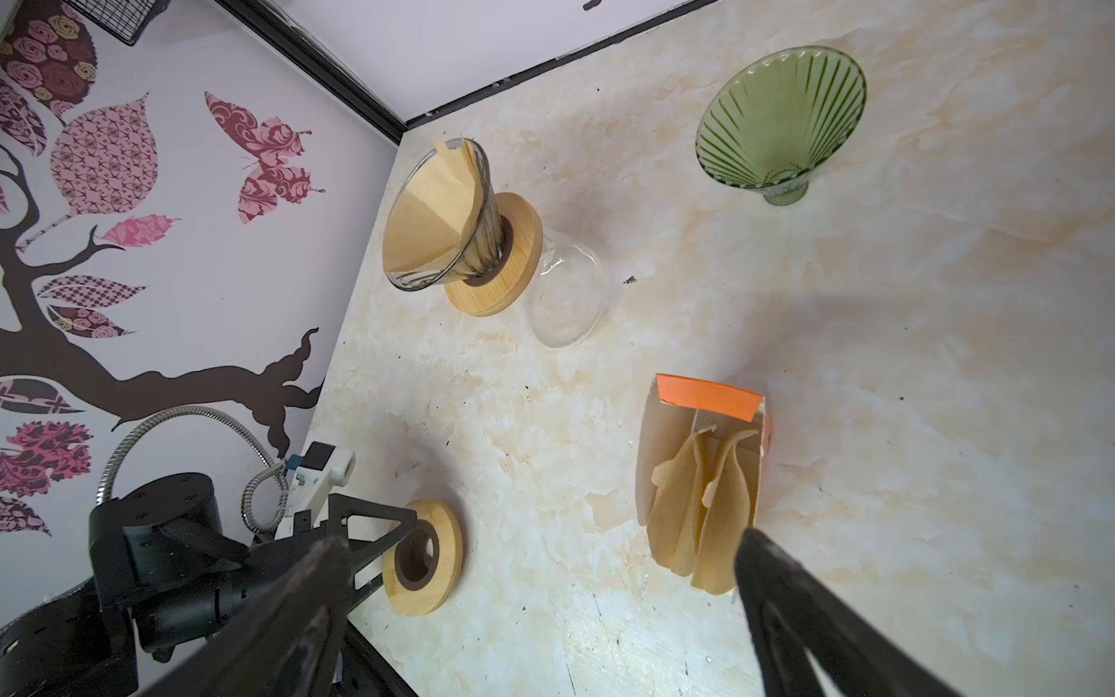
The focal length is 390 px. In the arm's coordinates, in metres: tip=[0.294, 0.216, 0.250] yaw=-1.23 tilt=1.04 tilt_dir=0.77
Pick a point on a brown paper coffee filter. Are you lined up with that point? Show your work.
Brown paper coffee filter: pixel (434, 204)
Spot straight below the gripper: (706, 535)
Error right in the picture ≈ -0.144 m
Error up in the picture ≈ 0.222 m
Picture right, in the arm's axes = (cos(yaw), sin(yaw)) = (cos(-1.23), sin(-1.23)) = (0.334, -0.942)
Picture up, in the arm's axes = (-sin(yaw), cos(yaw)) = (0.942, 0.334)
Move = error right * picture right + error up * picture up = -0.144 * (0.334, -0.942) + 0.222 * (0.942, 0.334) = (0.161, 0.210) m
New position = tip + move = (0.294, 0.216) + (0.161, 0.210) = (0.455, 0.426) m
Length of the move = sqrt(0.161^2 + 0.210^2) = 0.265 m
Lined up (within 0.02 m)? 0.265 >= 0.02, so no
